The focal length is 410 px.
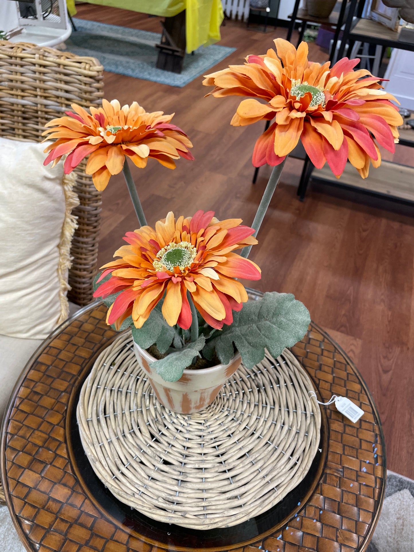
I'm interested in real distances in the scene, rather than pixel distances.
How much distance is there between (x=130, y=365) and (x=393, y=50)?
330 cm

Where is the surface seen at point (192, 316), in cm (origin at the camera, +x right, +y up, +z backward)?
(-2, -5, -48)

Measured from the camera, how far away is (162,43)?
3.53 m

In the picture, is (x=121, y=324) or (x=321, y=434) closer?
(x=121, y=324)

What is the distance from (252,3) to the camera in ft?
16.5

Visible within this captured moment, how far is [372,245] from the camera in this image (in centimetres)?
197

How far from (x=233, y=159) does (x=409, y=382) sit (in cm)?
162

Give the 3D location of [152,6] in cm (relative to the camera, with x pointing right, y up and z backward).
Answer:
(-41, 203, -310)

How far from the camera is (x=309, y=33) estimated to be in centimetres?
493

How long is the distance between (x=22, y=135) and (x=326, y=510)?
3.16ft

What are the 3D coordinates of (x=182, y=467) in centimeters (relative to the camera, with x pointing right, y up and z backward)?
(-4, -29, -62)

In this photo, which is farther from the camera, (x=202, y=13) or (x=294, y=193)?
(x=202, y=13)

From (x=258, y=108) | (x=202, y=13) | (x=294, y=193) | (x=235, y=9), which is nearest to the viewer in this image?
(x=258, y=108)

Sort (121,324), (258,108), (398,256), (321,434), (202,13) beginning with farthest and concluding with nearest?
(202,13) > (398,256) > (321,434) > (121,324) > (258,108)

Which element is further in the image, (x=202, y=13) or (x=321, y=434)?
(x=202, y=13)

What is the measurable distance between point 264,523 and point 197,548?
0.10 m

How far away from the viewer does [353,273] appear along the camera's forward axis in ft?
5.92

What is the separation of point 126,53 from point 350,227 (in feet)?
9.56

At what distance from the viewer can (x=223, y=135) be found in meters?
2.71

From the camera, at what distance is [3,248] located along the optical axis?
2.60 feet

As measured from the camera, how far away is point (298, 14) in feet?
7.40

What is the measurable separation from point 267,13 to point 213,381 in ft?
18.2

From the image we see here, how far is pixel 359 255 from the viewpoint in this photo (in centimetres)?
191
